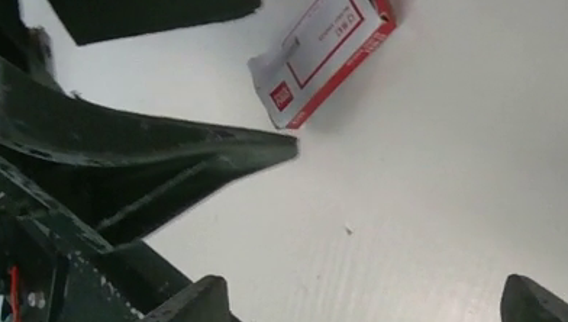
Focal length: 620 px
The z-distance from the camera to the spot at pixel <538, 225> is 7.4 inches.
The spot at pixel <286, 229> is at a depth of 11.2 inches.
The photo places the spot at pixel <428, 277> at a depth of 8.7 inches.
